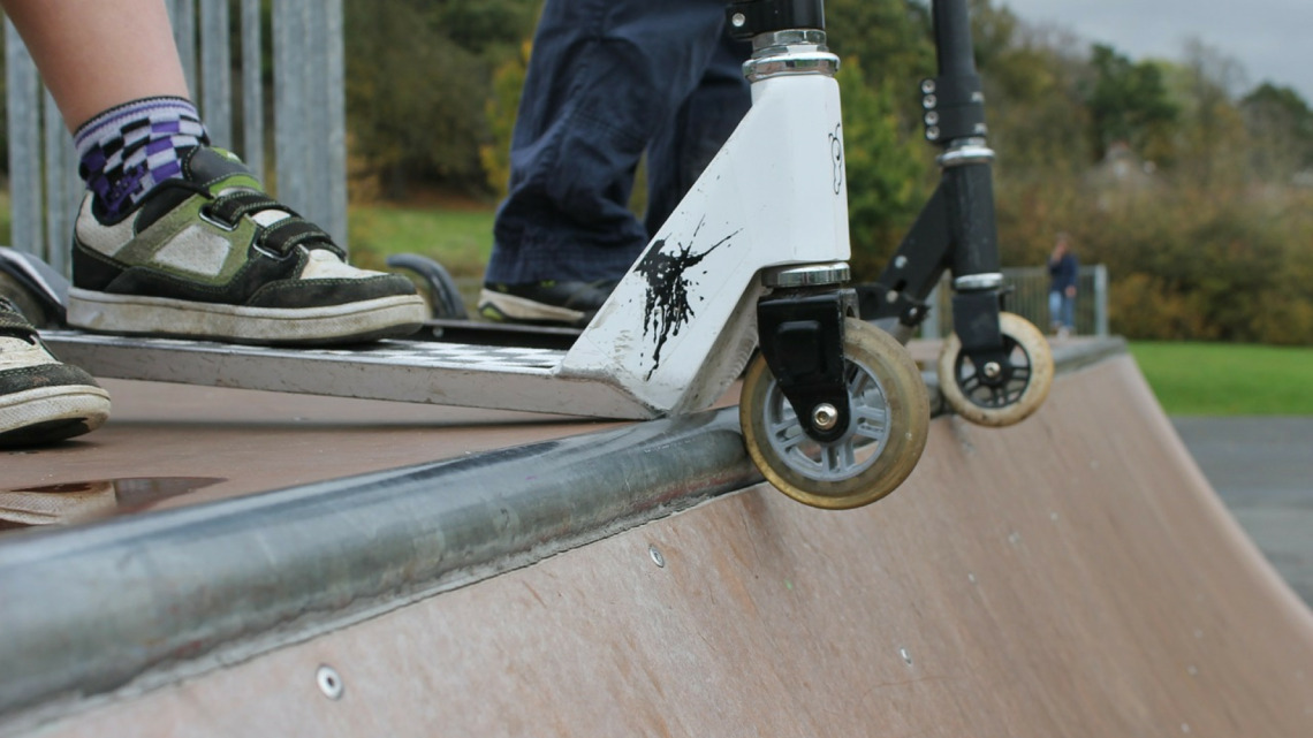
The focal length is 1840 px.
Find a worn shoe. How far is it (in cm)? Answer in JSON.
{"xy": [226, 268], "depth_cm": 116.0}
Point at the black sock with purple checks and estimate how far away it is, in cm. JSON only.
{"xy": [135, 150], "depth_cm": 118.1}
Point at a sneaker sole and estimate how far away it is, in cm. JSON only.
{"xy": [244, 319], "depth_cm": 116.1}
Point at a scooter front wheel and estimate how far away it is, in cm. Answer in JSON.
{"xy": [864, 436], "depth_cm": 104.4}
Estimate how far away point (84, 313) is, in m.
1.215
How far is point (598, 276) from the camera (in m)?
1.617
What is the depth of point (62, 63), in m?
1.168
